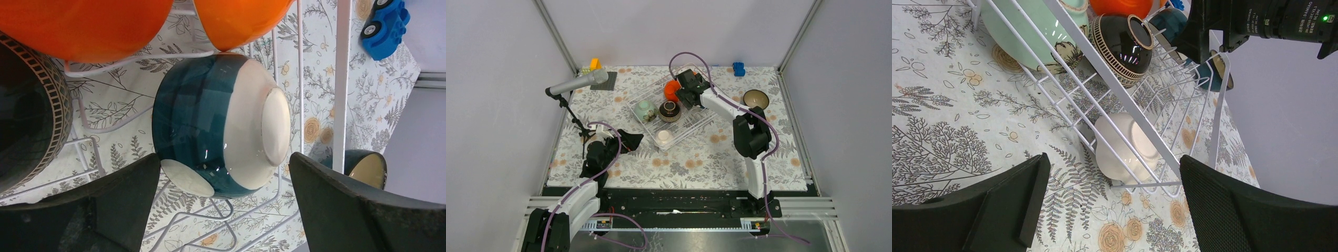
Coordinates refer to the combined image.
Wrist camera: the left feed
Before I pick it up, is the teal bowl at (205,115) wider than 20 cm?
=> no
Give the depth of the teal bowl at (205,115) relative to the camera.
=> 12.7 cm
